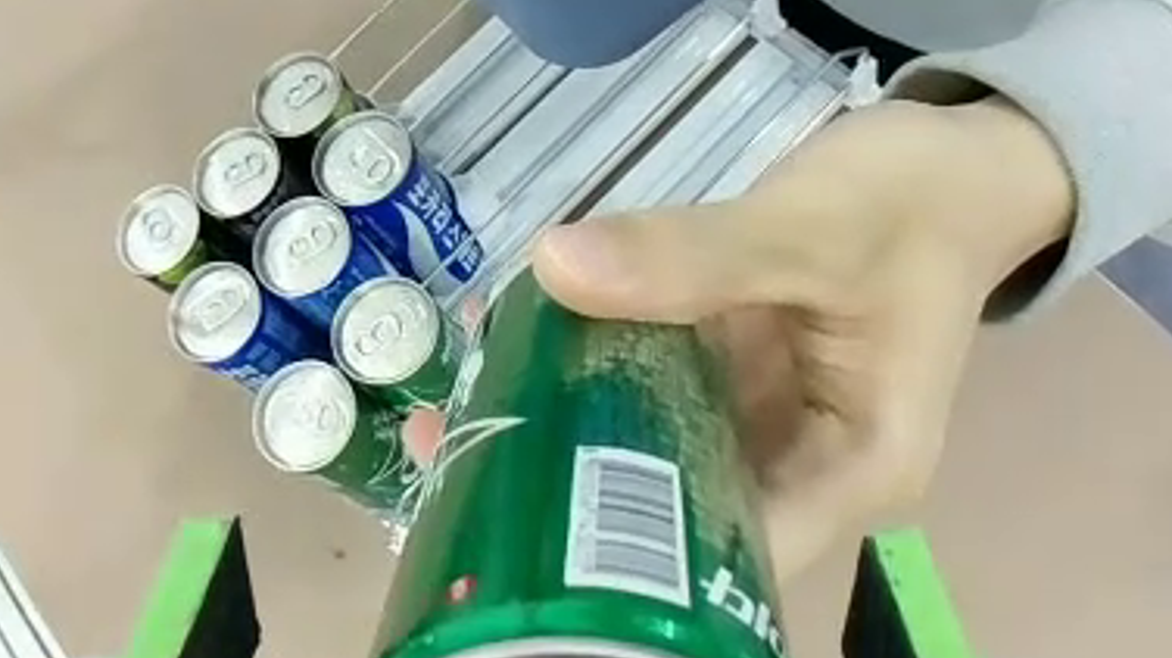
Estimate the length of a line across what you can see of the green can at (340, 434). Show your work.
Physical size ≈ 4.2 cm
Endpoints: (322, 477), (358, 394)
Size in the image = √((358 − 322)² + (477 − 394)²) = 90 px
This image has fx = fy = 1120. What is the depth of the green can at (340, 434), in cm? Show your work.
Depth = focal length × physical size ÷ size in the image = 1120 × 4.2 ÷ 90 = 52.3 cm
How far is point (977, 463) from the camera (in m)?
0.554
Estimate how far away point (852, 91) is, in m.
0.636
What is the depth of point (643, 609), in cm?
12.0
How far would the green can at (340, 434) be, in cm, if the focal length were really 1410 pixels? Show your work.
Depth = focal length × physical size ÷ size in the image = 1410 × 4.2 ÷ 90 = 65.8 cm
